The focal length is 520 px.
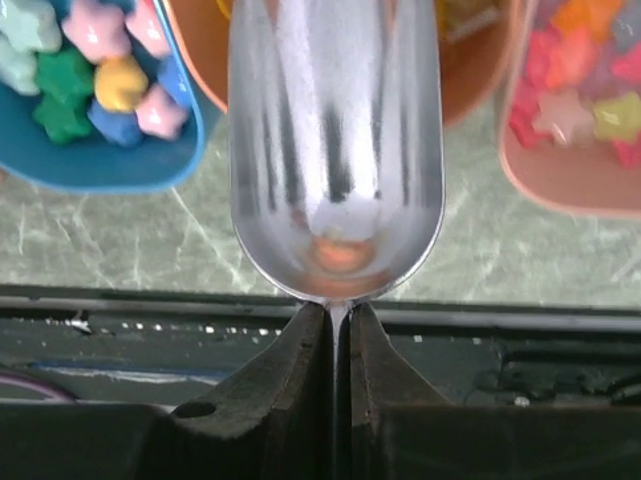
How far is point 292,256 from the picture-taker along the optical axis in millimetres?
127

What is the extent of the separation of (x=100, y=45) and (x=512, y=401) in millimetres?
328

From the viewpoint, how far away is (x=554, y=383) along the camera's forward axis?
336mm

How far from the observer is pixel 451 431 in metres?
0.03

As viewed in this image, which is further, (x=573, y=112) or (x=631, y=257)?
(x=631, y=257)

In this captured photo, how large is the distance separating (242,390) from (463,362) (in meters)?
0.29

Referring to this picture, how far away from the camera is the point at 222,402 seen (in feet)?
0.26

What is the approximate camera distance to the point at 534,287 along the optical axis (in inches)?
11.11

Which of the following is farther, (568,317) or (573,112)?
(568,317)

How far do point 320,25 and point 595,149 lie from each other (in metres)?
0.13

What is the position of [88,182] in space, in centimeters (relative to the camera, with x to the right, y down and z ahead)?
(-9.5, -2.4, 22.0)

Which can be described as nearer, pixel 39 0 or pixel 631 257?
pixel 39 0

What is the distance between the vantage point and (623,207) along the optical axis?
0.18m

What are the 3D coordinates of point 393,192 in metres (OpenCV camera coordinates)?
(0.018, -0.011, 0.125)

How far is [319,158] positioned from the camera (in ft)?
0.40

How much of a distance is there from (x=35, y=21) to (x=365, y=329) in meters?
0.17

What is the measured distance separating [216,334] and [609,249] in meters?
0.25

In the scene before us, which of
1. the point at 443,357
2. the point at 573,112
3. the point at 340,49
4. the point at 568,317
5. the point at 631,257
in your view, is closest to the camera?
the point at 340,49

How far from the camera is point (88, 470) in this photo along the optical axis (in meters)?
0.03

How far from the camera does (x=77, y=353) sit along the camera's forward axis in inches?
16.42

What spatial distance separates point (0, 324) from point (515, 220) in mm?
376

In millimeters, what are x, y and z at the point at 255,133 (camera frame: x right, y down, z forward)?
(-15, -25, 123)

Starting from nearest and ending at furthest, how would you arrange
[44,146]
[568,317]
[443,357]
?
1. [44,146]
2. [568,317]
3. [443,357]
